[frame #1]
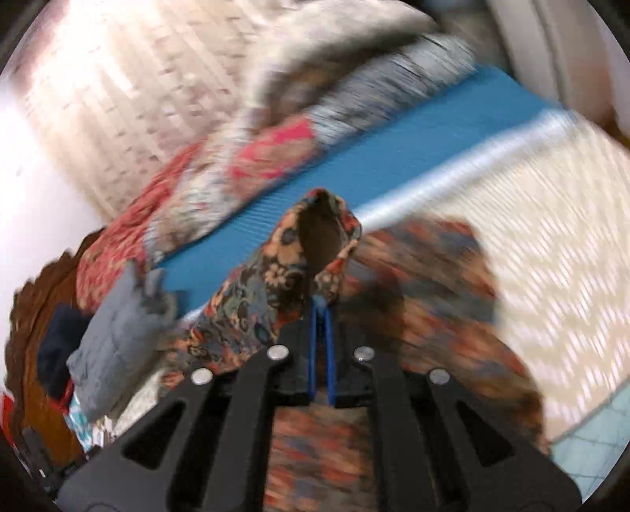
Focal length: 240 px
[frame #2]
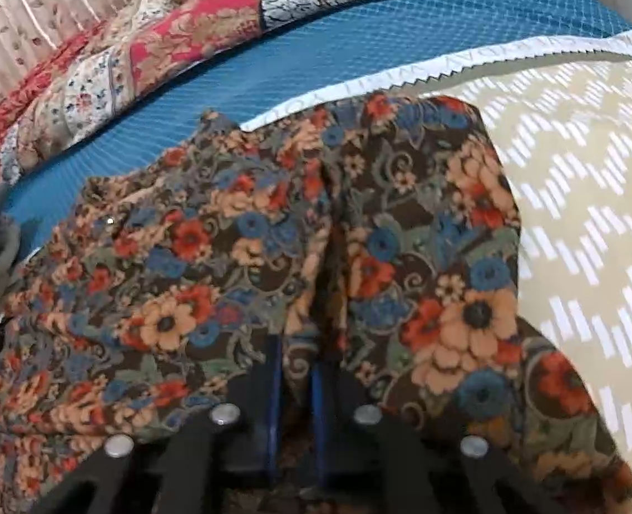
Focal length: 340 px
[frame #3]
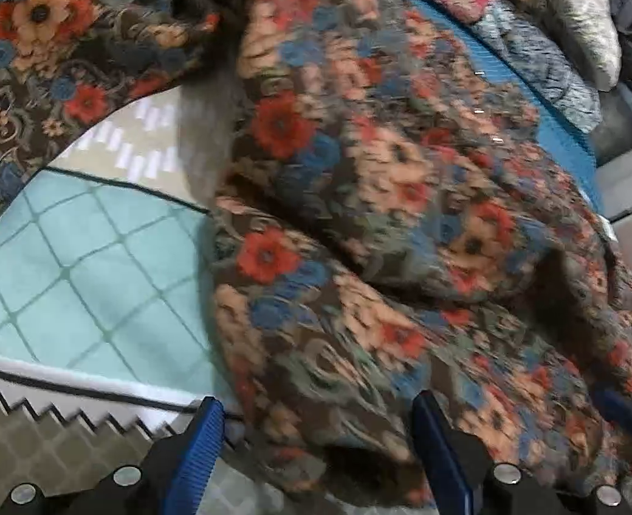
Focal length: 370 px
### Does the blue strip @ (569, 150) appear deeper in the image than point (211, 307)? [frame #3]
yes

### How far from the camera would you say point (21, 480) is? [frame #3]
~3 in

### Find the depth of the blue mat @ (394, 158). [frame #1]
~15 in

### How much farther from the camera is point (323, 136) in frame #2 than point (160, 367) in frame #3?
3 in

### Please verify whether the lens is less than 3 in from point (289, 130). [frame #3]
no

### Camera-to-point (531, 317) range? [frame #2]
~4 in

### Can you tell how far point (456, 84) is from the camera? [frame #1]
~16 in

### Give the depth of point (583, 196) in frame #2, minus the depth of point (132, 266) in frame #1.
-12 in

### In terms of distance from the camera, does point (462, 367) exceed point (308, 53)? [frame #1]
no

